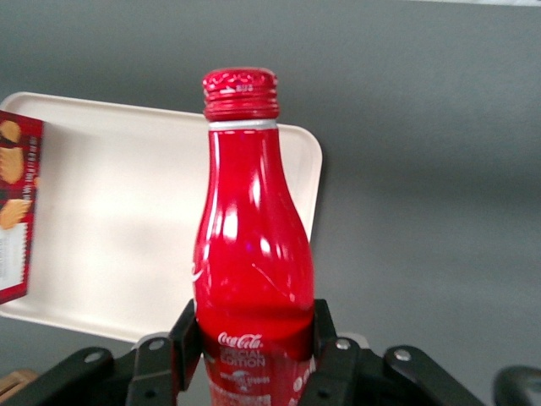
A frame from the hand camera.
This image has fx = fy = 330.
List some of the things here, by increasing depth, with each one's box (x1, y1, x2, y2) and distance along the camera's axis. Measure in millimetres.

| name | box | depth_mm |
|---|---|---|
| red cracker box | [0, 111, 44, 304] | 364 |
| white tray | [0, 93, 322, 342] | 384 |

